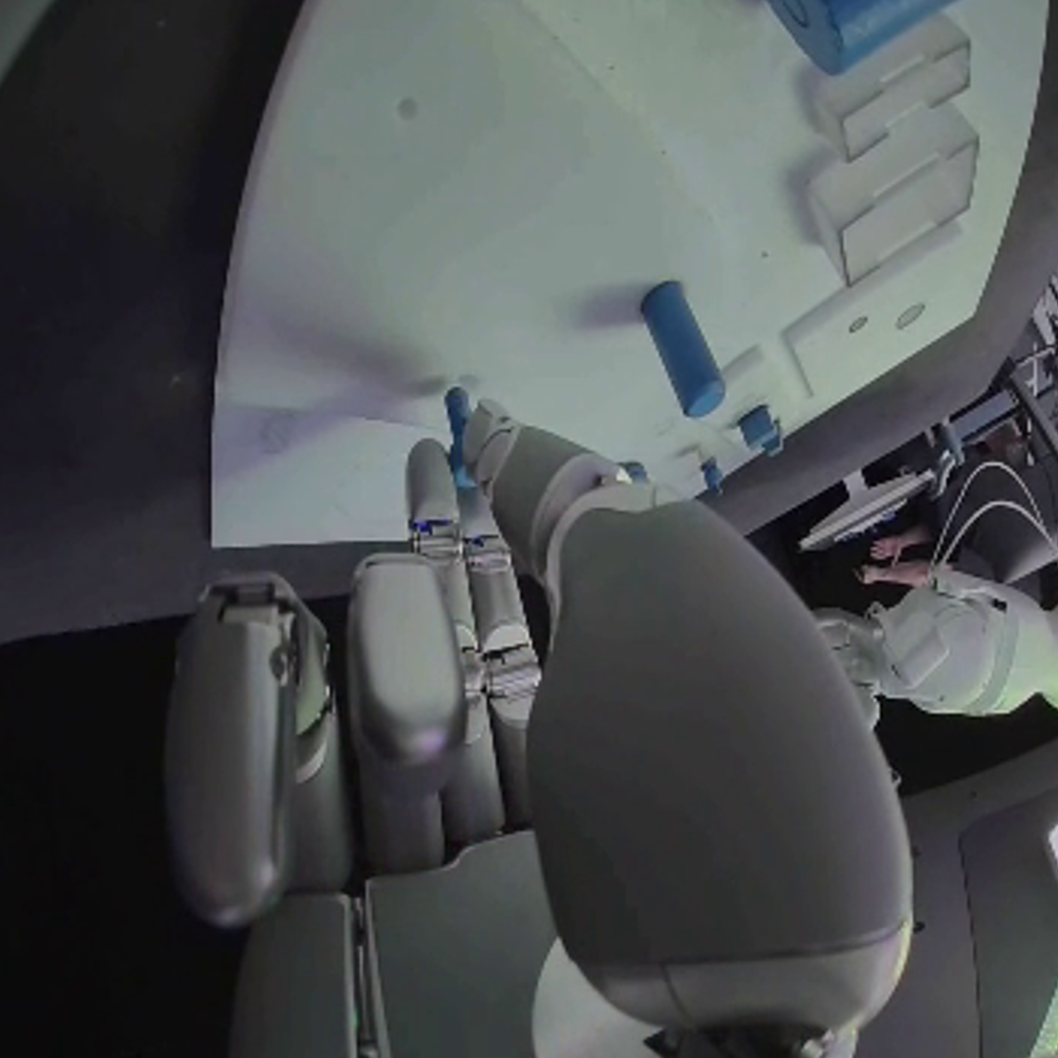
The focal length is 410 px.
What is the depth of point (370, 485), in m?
0.18
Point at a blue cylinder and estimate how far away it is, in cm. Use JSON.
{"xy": [696, 379], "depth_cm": 11.8}
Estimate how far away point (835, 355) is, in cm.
20.6
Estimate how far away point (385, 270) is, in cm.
9.1
